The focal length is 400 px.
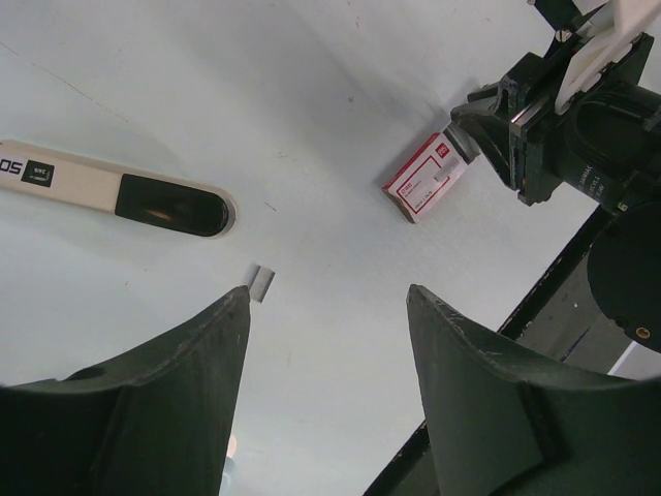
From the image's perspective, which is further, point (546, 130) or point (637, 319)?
point (546, 130)

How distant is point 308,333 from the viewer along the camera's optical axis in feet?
1.056

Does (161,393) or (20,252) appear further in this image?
(20,252)

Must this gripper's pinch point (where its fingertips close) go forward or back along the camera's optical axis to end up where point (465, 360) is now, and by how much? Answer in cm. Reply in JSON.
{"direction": "back", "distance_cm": 6.1}

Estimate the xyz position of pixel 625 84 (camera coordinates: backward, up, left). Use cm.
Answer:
(-19.6, 8.2, -14.3)

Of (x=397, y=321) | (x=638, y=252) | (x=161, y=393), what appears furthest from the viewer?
(x=397, y=321)

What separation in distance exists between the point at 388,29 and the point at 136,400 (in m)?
0.325

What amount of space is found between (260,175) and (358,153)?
0.079 m

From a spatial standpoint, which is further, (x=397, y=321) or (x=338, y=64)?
(x=397, y=321)

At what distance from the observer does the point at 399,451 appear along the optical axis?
361 mm

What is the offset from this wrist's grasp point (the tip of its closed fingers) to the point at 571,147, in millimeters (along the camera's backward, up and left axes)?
(-50, 69, -120)

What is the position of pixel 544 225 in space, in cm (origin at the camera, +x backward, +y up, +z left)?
(-37.8, 2.4, -19.9)

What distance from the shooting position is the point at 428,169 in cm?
32.4

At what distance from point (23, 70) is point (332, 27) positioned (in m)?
0.206

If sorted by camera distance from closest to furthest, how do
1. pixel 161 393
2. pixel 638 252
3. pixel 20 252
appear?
pixel 161 393, pixel 638 252, pixel 20 252

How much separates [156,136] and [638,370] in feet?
1.709

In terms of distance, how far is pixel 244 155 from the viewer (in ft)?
0.957

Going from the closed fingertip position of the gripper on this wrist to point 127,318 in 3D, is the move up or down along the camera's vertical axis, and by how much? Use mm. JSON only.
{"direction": "down", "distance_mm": 30}

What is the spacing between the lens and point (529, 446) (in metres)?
0.061

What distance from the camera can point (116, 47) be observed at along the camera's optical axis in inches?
10.26

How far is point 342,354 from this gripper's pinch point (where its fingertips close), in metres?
0.196

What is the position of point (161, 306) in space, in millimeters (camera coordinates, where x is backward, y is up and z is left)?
(-287, -39, 123)

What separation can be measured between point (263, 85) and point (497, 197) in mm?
220

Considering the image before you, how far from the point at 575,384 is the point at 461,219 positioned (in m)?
0.302

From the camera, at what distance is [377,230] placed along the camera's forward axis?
0.329m

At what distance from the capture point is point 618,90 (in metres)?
0.193

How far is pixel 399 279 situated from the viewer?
0.340 meters
